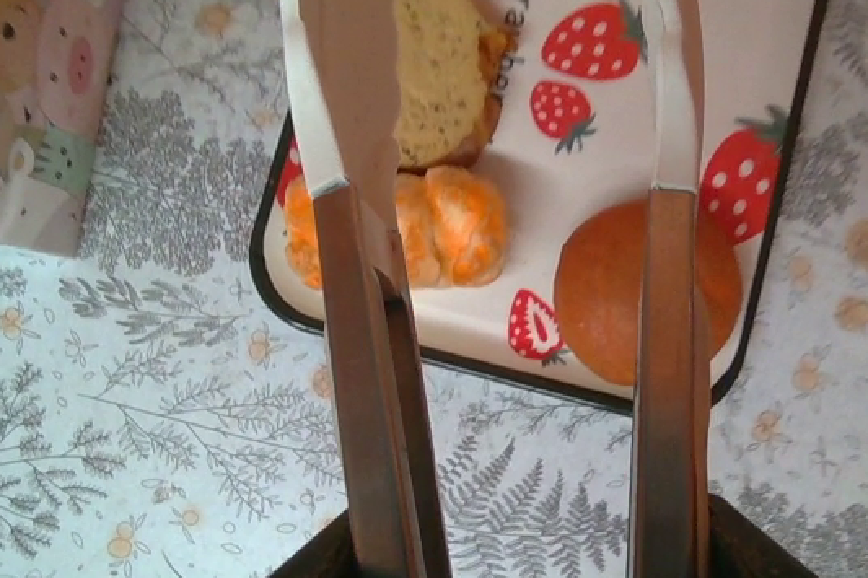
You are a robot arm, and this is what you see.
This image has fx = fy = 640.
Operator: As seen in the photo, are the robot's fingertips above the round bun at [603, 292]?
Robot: No.
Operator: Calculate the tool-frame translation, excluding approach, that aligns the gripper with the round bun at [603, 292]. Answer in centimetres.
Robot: 3.5 centimetres to the right and 5.1 centimetres down.
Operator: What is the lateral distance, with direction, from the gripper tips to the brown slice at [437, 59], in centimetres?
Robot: 4.7 centimetres to the left.
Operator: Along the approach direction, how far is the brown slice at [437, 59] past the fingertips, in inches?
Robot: 11.2 inches.
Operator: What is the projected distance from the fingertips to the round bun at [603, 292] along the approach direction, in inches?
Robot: 7.8 inches.
